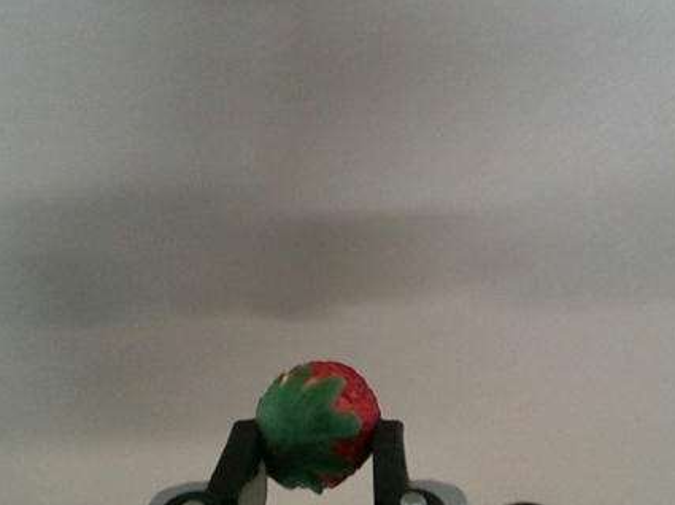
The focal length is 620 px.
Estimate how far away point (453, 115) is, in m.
0.202
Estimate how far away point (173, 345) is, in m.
0.258
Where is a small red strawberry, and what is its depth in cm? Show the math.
Position in the image: (318, 424)
Edges: (304, 364), (335, 486)
Apparent span = sqrt((335 - 304)^2 + (486 - 364)^2) = 126 px
True span ≈ 3.1 cm
Depth = focal length * true span / apparent span = 620 * 3.1 / 126 = 15.3 cm
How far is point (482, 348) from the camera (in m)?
0.247
